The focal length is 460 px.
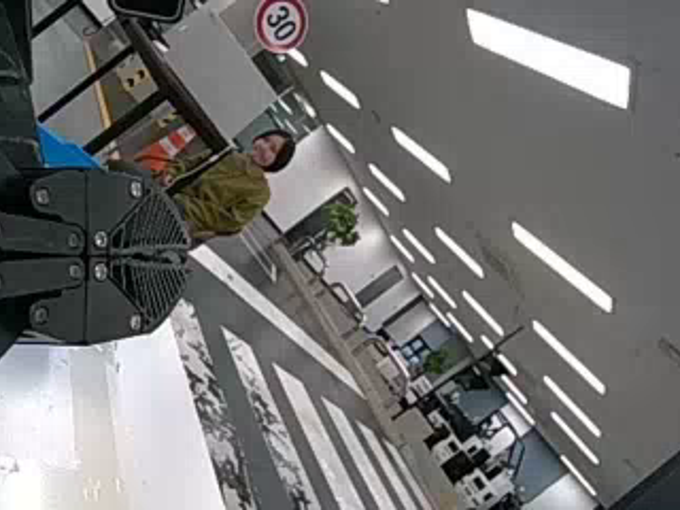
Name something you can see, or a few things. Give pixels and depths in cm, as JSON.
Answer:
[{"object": "round red-rimmed sign", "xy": [283, 24], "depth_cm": 361.2}]

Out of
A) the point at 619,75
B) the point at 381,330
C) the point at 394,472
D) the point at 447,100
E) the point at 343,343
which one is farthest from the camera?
the point at 381,330

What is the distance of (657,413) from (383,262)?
4554 millimetres

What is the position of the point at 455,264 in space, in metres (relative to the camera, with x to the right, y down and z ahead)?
(1.855, 0.152, 7.440)

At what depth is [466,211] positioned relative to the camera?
5709 mm

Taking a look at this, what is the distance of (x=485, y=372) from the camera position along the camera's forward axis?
6752 mm

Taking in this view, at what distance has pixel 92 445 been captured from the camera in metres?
0.419

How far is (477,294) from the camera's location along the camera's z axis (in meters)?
7.542

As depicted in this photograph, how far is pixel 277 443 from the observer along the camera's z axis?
2878 mm

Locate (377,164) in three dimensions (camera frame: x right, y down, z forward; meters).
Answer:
(0.619, -1.520, 7.760)

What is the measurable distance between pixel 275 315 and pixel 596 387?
4201mm

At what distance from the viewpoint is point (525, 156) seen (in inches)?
149.65

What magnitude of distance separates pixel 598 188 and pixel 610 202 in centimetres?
13.3

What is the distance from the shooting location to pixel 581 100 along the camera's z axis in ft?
9.164

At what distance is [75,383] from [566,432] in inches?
379.52

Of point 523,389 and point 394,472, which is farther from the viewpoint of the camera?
point 523,389

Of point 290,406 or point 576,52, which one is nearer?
point 576,52

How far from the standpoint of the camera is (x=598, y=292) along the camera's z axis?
164.00 inches
